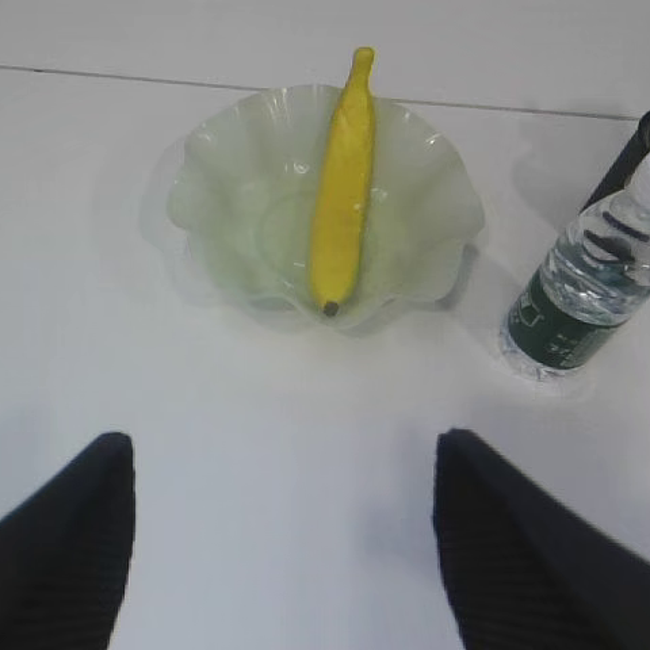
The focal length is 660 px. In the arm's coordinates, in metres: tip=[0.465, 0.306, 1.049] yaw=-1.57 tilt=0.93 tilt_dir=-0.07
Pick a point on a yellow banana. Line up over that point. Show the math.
Yellow banana: pixel (345, 176)
Where the gripper would land: (226, 642)
Gap right in the picture ≈ 0.072 m
Gap up in the picture ≈ 0.301 m
Picture right, in the arm's axes = (cos(yaw), sin(yaw)) = (cos(-1.57), sin(-1.57)) = (0.001, -1.000)
Picture up, in the arm's axes = (-sin(yaw), cos(yaw)) = (1.000, 0.001)
Move = gap right · picture right + gap up · picture up = 0.072 · (0.001, -1.000) + 0.301 · (1.000, 0.001) = (0.301, -0.072) m
Goal = tip + move = (0.465, 0.306) + (0.301, -0.072) = (0.766, 0.234) m
Distance to move = √(0.301² + (-0.072)²) = 0.309 m
Lined up before moving (within 0.02 m)? 0.309 ≥ 0.02, so no
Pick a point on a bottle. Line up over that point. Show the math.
Bottle: pixel (611, 257)
Where the gripper would land: (226, 642)
Gap right in the picture ≈ 0.192 m
Gap up in the picture ≈ 0.174 m
Picture right, in the arm's axes = (cos(yaw), sin(yaw)) = (cos(-1.57), sin(-1.57)) = (0.001, -1.000)
Picture up, in the arm's axes = (-sin(yaw), cos(yaw)) = (1.000, 0.001)
Move = gap right · picture right + gap up · picture up = 0.192 · (0.001, -1.000) + 0.174 · (1.000, 0.001) = (0.174, -0.192) m
Goal = tip + move = (0.465, 0.306) + (0.174, -0.192) = (0.639, 0.114) m
Distance to move = √(0.174² + (-0.192)²) = 0.259 m
Lined up before moving (within 0.02 m)? 0.259 ≥ 0.02, so no
